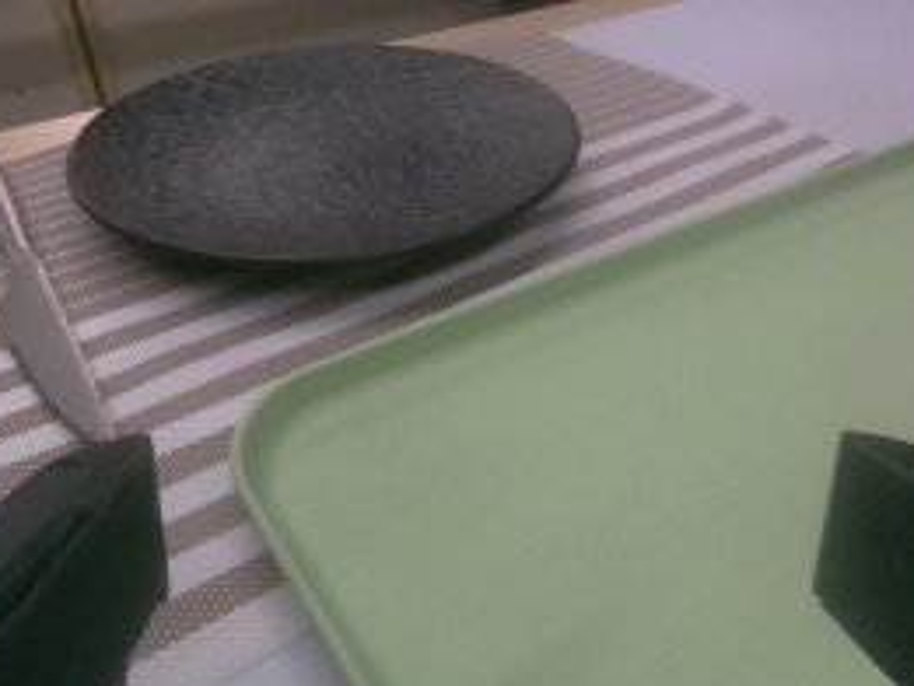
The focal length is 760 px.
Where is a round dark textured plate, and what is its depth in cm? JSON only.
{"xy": [316, 155], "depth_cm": 32.2}
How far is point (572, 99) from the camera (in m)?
0.388
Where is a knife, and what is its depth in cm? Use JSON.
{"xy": [36, 334], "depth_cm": 25.1}
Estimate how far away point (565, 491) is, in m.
0.199
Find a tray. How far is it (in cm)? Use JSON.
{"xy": [534, 481], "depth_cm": 20.2}
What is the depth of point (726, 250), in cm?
27.8
